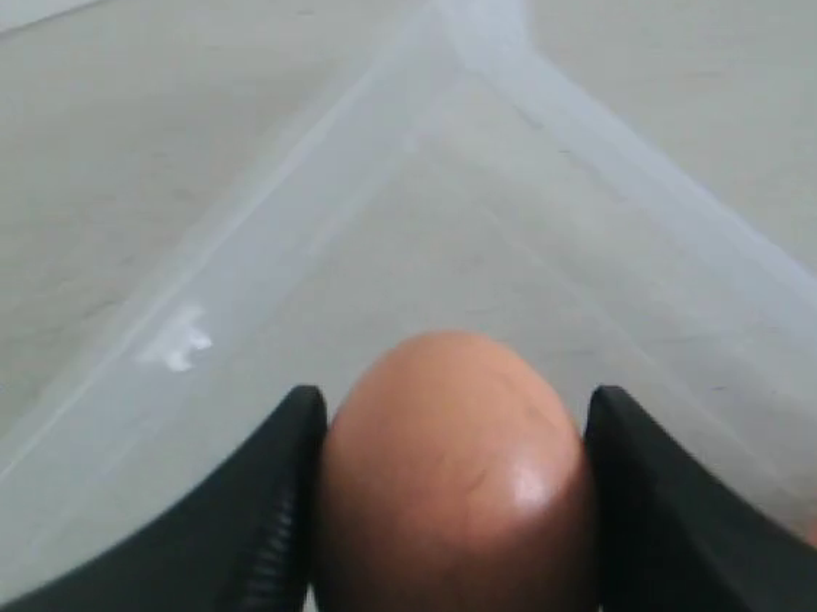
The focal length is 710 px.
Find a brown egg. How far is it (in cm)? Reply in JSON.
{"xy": [457, 518], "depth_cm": 8.6}
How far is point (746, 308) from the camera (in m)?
0.255
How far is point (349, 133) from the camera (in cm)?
29.5
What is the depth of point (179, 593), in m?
0.065
